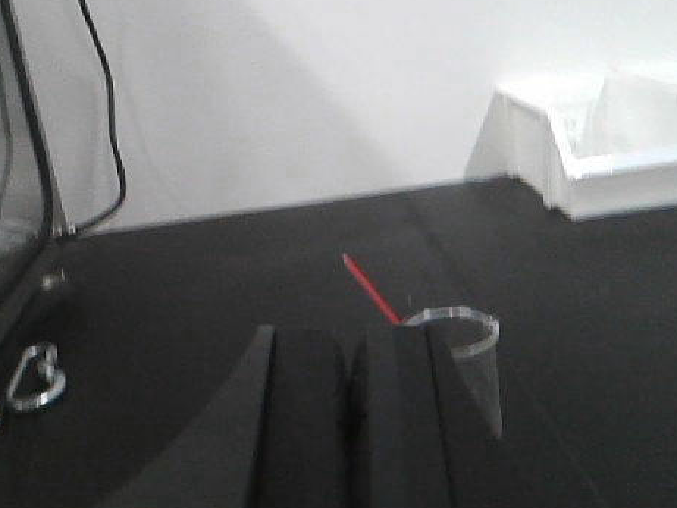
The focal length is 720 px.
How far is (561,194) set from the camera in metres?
0.779

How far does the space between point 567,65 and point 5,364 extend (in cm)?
72.6

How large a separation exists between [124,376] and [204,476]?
0.518 metres

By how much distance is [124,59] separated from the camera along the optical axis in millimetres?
863

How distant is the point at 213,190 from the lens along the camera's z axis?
92.9 centimetres

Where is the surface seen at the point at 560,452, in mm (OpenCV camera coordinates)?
(127, 114, 428)

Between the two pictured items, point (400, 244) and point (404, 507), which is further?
point (400, 244)

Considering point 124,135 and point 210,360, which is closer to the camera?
point 210,360

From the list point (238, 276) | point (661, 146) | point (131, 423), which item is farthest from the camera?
point (661, 146)

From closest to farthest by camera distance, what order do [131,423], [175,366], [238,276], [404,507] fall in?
[404,507] < [131,423] < [175,366] < [238,276]

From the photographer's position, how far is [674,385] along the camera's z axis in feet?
1.556

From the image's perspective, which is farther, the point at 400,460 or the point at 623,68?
the point at 623,68

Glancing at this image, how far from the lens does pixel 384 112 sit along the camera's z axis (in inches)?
36.05

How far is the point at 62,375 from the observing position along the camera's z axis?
0.576 m

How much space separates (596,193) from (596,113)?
20.8cm

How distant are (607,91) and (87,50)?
0.643m

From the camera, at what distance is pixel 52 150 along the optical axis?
0.892 m

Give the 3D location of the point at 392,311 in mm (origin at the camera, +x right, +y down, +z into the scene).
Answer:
(46, 49, 617)

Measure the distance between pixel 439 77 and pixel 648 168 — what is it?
290 millimetres

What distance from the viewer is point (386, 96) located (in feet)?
2.982

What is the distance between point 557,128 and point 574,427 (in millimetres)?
391

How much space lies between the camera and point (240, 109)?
0.897 meters

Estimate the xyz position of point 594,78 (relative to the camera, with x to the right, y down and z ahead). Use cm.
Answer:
(33.2, -22.8, 92.5)
